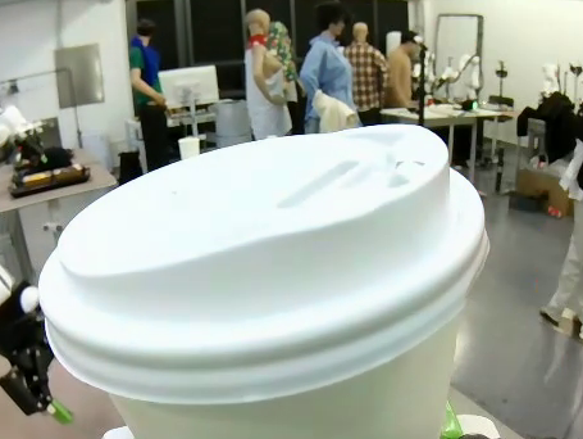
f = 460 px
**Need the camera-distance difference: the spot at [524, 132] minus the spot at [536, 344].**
1.97 m.

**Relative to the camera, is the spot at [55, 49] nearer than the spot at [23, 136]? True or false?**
False.

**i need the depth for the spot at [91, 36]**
5.63 m.

